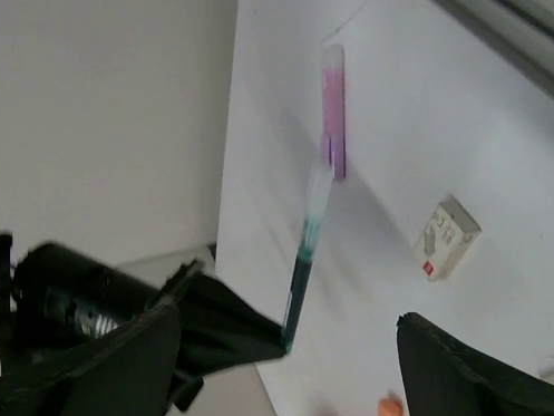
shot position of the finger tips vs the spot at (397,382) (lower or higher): higher
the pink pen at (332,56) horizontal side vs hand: right
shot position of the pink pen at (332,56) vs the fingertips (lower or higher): higher
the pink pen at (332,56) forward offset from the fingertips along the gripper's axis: 31.1cm
